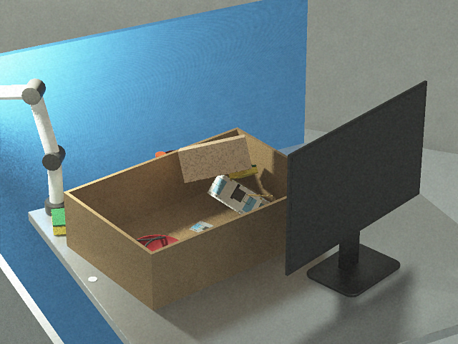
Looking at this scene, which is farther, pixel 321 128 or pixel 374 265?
pixel 321 128

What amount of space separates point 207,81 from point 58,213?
75.7cm

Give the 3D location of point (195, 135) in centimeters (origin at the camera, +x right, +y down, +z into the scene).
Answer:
(-10.6, -11.5, 475.8)

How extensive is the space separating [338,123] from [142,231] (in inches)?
104.17

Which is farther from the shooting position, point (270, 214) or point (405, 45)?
point (405, 45)

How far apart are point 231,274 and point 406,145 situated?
577 mm

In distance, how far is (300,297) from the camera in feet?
12.76

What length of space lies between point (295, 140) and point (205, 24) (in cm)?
58.7

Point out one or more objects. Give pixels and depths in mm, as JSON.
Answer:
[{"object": "box", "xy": [215, 158], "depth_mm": 4049}, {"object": "sponge", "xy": [244, 173], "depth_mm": 4201}]

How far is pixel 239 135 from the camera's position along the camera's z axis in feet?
14.23

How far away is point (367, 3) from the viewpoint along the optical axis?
6358 mm

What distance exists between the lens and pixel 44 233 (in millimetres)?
4172

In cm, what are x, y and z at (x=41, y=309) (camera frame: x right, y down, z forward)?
(-59.7, 43.9, 477.9)

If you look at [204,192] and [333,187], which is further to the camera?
[204,192]

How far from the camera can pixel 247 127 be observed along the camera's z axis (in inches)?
190.55

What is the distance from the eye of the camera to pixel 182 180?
14.033 ft

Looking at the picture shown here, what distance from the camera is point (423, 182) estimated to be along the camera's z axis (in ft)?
20.75

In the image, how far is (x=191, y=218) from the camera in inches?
166.48
